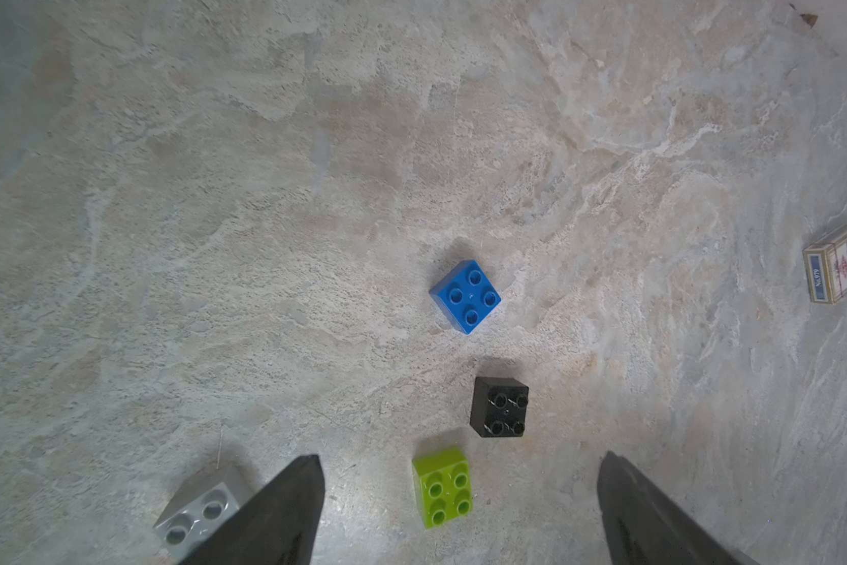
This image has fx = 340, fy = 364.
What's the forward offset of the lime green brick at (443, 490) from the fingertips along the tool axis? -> 6.4 cm
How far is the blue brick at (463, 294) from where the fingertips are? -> 11.4 cm
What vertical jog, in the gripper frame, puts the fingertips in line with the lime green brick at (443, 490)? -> down 10.9 cm
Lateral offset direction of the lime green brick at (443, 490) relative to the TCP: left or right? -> left
